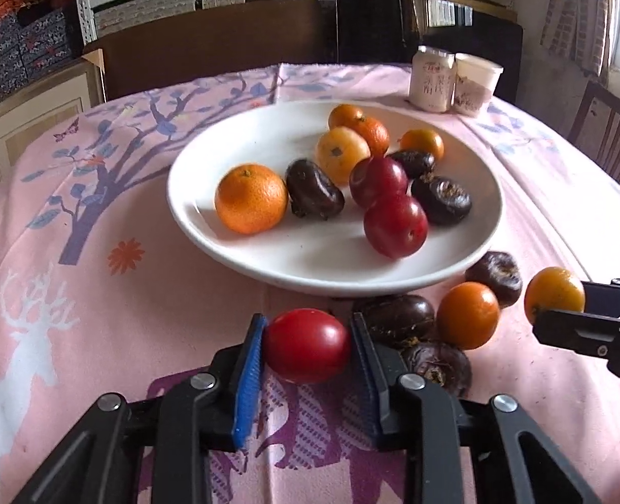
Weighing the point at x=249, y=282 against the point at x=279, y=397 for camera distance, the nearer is the point at x=279, y=397.
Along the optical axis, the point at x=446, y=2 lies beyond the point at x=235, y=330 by 70.3 cm.
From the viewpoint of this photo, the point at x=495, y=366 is 14.6 cm away.
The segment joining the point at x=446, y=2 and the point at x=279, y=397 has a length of 141.6 cm.
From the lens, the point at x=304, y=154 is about 28.3 cm away.
